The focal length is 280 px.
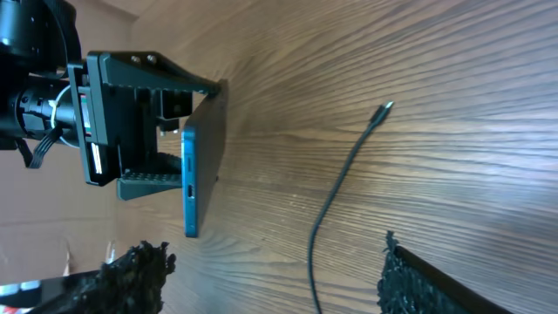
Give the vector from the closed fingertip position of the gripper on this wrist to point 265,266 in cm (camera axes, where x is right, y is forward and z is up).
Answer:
(-1.5, 29.3, -11.7)

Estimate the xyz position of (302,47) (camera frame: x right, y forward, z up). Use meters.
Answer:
(0.034, 0.370, 0.142)

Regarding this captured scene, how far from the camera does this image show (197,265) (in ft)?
1.671

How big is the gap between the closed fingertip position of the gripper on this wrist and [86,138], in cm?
19.6

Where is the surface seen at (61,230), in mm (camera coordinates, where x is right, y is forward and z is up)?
(-558, 727, -195)

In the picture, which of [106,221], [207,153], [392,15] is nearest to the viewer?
[207,153]

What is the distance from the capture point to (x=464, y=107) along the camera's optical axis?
0.237 m

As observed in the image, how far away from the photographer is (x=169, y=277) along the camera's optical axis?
1.906 feet

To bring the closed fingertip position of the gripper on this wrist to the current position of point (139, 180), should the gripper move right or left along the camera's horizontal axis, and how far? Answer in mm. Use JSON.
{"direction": "left", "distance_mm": 111}

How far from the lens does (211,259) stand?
1.573ft

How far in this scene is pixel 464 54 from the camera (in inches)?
9.44

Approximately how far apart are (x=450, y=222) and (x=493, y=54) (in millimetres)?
142

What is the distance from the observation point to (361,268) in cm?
29.1

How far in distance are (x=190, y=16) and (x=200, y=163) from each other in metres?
0.549

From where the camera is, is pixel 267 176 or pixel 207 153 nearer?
pixel 207 153

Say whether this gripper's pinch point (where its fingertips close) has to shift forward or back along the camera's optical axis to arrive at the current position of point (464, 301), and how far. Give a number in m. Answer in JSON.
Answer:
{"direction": "back", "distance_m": 0.036}

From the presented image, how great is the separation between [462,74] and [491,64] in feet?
0.066

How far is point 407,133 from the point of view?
268 millimetres

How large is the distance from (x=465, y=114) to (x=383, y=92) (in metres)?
0.078

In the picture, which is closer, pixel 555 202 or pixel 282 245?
pixel 555 202

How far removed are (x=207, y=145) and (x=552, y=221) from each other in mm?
243

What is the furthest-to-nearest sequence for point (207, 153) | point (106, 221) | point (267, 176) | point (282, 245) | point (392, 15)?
1. point (106, 221)
2. point (267, 176)
3. point (282, 245)
4. point (392, 15)
5. point (207, 153)

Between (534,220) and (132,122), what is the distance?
0.326 meters

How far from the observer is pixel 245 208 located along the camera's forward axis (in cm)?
42.7

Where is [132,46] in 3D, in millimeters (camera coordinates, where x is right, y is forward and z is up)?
(-435, 852, 331)

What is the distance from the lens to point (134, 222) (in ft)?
2.410

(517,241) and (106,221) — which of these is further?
(106,221)
